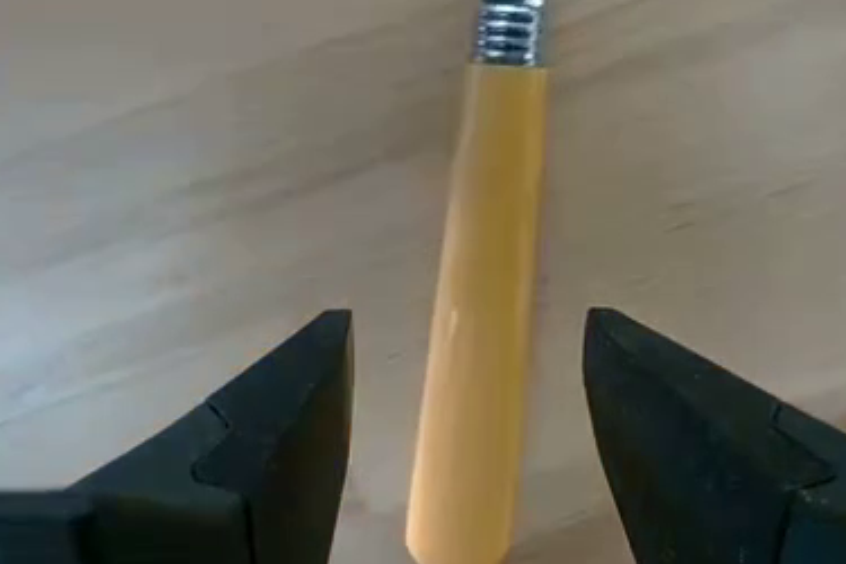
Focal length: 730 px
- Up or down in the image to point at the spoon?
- Down
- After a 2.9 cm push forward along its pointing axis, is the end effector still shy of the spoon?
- No
